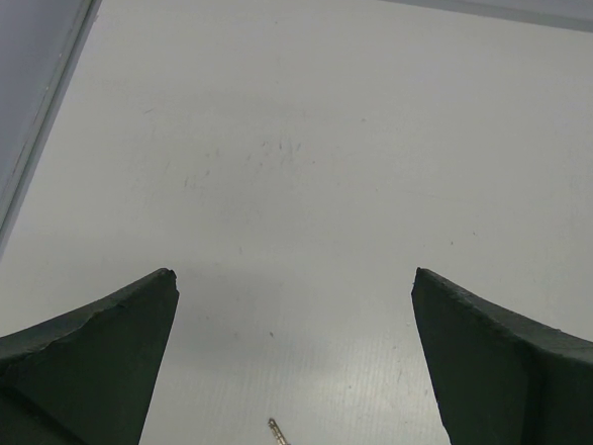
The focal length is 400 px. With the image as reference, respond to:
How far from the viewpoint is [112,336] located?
0.10 meters

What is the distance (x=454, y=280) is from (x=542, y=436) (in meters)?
0.36

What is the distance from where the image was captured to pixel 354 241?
416mm

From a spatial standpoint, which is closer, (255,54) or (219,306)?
(219,306)

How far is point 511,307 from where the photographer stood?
0.40 meters

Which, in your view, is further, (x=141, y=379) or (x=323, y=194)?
(x=323, y=194)

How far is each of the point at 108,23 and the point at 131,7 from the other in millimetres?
37

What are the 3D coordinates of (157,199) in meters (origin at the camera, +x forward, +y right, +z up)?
(0.426, -0.150, 0.024)

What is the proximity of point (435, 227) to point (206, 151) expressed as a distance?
264mm

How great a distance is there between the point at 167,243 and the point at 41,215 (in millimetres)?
141

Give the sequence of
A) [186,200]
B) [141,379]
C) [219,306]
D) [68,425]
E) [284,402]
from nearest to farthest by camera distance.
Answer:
[68,425] < [141,379] < [284,402] < [219,306] < [186,200]

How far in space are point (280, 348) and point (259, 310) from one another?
42mm

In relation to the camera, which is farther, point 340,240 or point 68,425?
point 340,240

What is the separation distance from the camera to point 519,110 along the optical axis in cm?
46.6

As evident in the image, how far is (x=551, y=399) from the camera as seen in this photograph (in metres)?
0.07

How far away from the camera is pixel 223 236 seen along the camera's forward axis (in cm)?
41.5

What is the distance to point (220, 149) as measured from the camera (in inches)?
17.51

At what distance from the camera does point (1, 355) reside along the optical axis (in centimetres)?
6.6

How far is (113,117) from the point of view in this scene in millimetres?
455

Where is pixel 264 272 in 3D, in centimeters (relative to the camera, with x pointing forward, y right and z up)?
(40.5, -3.3, -5.1)

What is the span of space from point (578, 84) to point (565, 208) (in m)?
0.17

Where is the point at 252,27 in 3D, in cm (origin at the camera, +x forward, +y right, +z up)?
(49.5, -5.6, 24.3)

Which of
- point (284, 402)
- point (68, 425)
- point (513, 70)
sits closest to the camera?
point (68, 425)
